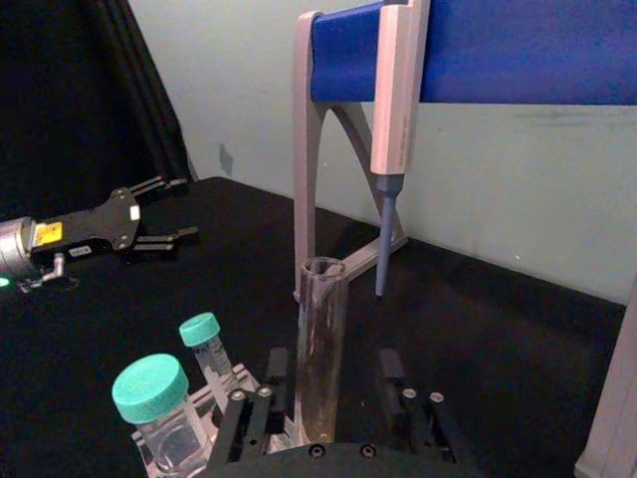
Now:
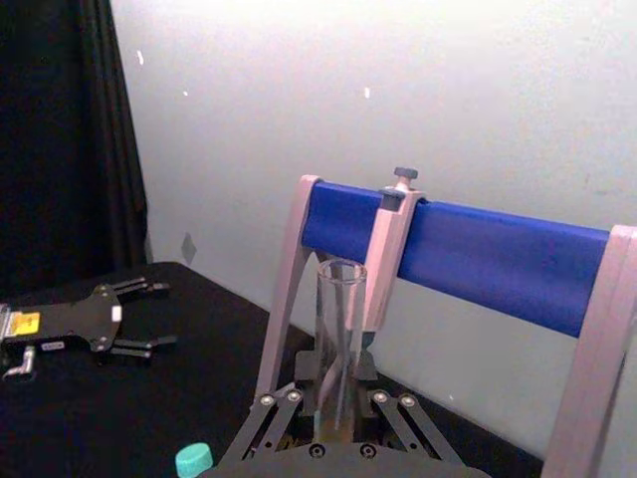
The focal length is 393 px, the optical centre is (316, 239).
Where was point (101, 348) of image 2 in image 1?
[122, 246]
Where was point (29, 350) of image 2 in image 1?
[58, 256]
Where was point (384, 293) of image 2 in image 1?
[405, 121]
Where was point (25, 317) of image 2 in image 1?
[49, 227]
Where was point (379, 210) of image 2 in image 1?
[382, 9]
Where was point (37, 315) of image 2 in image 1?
[59, 224]
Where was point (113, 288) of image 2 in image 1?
[131, 190]
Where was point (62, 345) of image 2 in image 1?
[88, 249]
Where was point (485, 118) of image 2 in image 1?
out of view
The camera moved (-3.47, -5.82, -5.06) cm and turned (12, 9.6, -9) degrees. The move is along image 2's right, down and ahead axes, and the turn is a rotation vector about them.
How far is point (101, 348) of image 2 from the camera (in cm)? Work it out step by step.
Match in image 1: (122, 246)
Lens distortion: small
Corrected for the turn = (122, 246) rotated by (-12, -9.6, 9) degrees = (22, 295)
Disparity in x = 22 - 101 = -79 px
Pixels from centre = 22 - 316 = -294 px
Depth = (focal length × move right - pixels from centre × move ahead) / disparity = (393 × (-3.47) - (-294) × (-5.06)) / (-79) = (-1363.71 - 1487.64) / (-79) = -2851.35 / (-79) = 36.1 cm
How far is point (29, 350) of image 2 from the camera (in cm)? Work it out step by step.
Match in image 1: (58, 256)
Lens distortion: small
Corrected for the turn = (58, 256) rotated by (-12, -9.6, 9) degrees = (-63, 295)
Disparity in x = -63 - 29 = -92 px
Pixels from centre = -63 - 316 = -379 px
Depth = (focal length × move right - pixels from centre × move ahead) / disparity = (393 × (-3.47) - (-379) × (-5.06)) / (-92) = (-1363.71 - 1917.74) / (-92) = -3281.45 / (-92) = 35.7 cm
